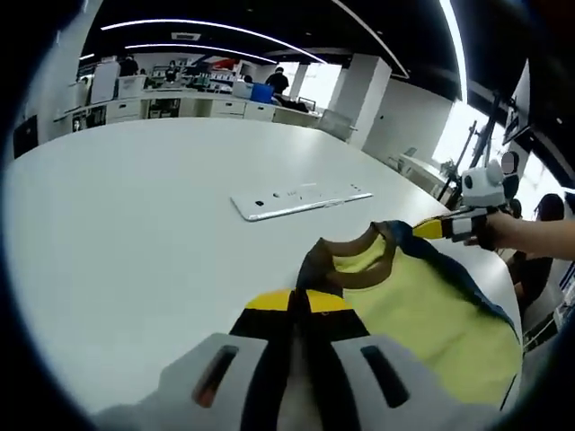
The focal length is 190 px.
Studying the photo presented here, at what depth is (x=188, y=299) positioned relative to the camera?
112 millimetres

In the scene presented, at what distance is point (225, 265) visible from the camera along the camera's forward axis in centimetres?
15.1

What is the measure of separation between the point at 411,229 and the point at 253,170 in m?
0.274

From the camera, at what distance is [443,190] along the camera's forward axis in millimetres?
1390

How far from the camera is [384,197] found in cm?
40.7

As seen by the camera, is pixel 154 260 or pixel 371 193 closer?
pixel 154 260

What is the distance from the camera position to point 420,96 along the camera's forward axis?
11.112 feet

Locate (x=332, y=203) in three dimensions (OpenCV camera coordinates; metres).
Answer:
(0.059, -0.011, 0.302)

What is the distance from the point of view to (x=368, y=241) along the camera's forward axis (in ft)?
0.751

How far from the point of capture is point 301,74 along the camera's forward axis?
5.181 m

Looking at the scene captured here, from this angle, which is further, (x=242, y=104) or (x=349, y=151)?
(x=242, y=104)

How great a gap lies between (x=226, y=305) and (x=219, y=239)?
0.232ft

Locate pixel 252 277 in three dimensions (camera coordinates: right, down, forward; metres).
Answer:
(-0.037, 0.056, 0.150)

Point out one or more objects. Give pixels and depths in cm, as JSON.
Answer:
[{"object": "white power strip", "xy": [301, 199], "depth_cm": 27.9}, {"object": "desk", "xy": [135, 206], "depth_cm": 16.2}, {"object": "garment", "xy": [422, 305], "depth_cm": 15.5}]

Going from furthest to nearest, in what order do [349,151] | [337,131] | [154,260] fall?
[337,131] → [349,151] → [154,260]

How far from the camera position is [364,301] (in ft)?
0.487

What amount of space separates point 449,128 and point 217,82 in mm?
6333

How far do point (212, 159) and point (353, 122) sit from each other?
4.175m
